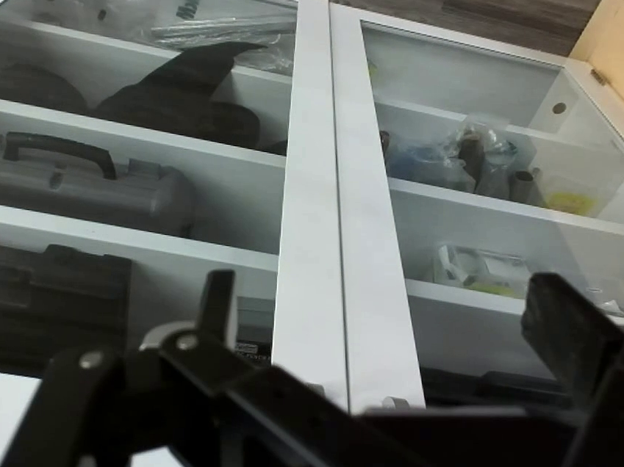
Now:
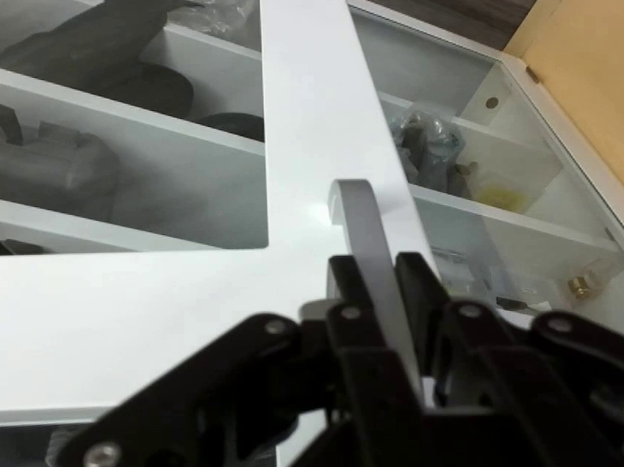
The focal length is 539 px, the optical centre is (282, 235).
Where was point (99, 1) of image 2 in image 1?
[177, 53]
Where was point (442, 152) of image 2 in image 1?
[500, 160]
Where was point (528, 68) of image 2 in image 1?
[594, 71]
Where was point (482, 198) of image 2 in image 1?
[549, 203]
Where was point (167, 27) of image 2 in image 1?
[234, 69]
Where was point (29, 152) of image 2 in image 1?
[121, 184]
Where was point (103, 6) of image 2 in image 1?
[180, 57]
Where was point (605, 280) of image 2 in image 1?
out of view
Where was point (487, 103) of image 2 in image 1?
[554, 109]
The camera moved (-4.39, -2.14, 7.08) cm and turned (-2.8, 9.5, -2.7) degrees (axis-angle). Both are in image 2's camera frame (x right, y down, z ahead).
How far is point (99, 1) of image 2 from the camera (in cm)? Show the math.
Same point in image 1: (177, 53)
Lens distortion: small
With the camera's turn undone = (177, 53) rotated by (2.8, -9.5, 2.7) degrees = (87, 6)
Disparity in x = 87 - 99 = -12 px
Pixels from centre = 87 - 282 = -195 px
Depth = (focal length × move right - pixels from centre × move ahead) / disparity = (539 × (-4.39) - (-195) × 7.08) / (-12) = (-2366.21 - (-1380.6)) / (-12) = -985.61 / (-12) = 82.1 cm
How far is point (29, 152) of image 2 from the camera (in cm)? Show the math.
Same point in image 1: (121, 184)
Lens distortion: small
With the camera's turn undone = (121, 184) rotated by (2.8, -9.5, 2.7) degrees = (20, 143)
Disparity in x = 20 - 29 = -9 px, too small to triangulate
Depth by eye ≈ 57.9 cm
